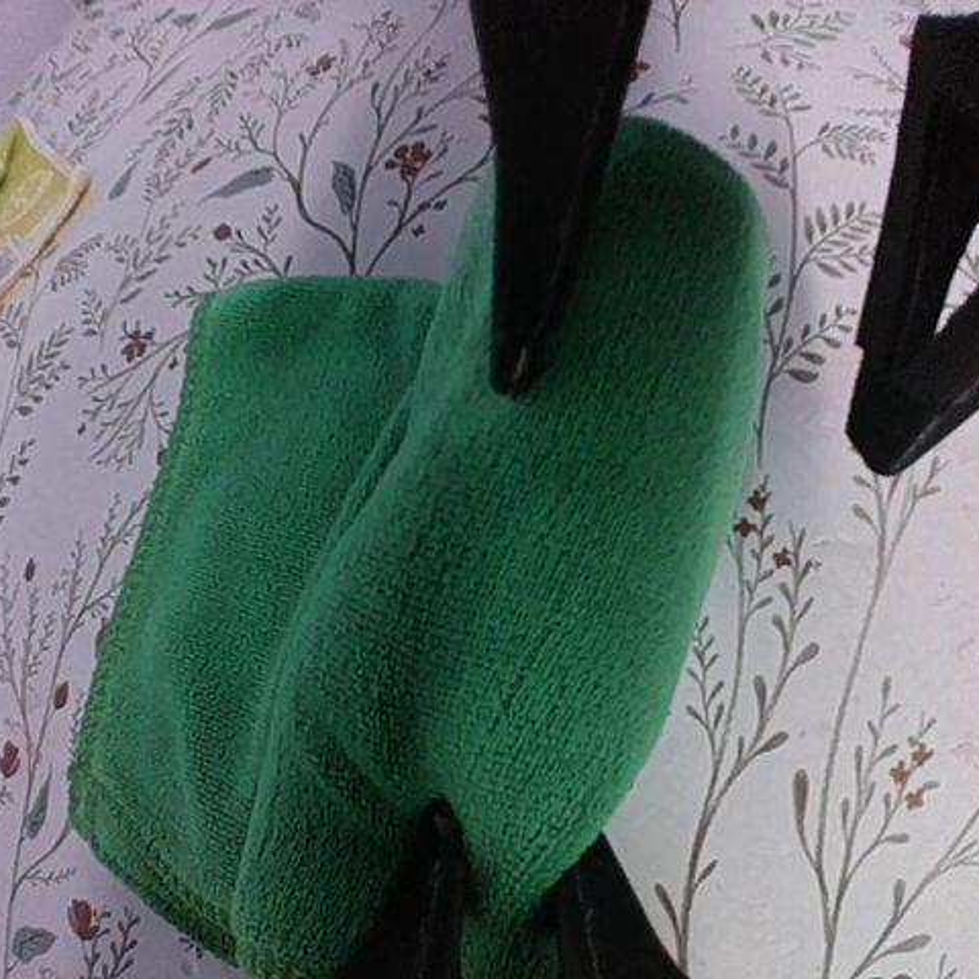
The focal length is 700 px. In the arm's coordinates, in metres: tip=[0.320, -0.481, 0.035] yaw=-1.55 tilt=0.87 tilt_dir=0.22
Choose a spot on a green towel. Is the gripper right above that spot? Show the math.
Green towel: at (413, 586)
Spot straight below the gripper: (550, 815)
Error right in the image ≈ -0.006 m
Error up in the image ≈ 0.032 m
Image right, in the arm's axes = (cos(yaw), sin(yaw)) = (cos(-1.55), sin(-1.55)) = (0.021, -1.000)
Image up, in the arm's axes = (-sin(yaw), cos(yaw)) = (1.000, 0.021)
Move = error right · image right + error up · image up = -0.006 · (0.021, -1.000) + 0.032 · (1.000, 0.021) = (0.032, 0.007) m
New position = tip + move = (0.320, -0.481) + (0.032, 0.007) = (0.352, -0.474) m
Length of the move = √(0.032² + 0.007²) = 0.033 m
Lined up (within 0.02 m)? 0.033 ≥ 0.02, so no
